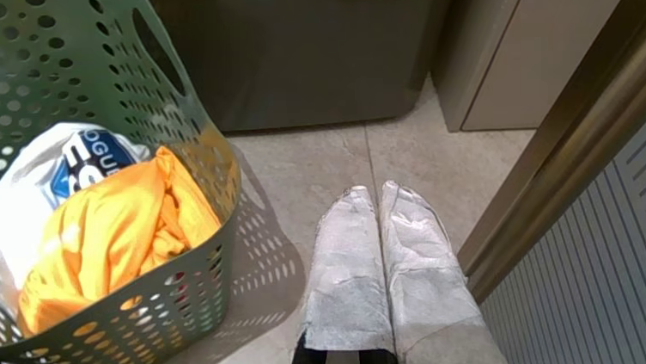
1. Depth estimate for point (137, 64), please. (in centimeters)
63.6 cm
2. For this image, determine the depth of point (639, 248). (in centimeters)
36.3 cm
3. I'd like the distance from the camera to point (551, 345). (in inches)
19.4 in
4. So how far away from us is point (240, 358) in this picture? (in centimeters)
70.3 cm
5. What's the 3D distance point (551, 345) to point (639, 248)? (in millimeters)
168 mm
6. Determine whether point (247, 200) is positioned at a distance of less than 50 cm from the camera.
nope
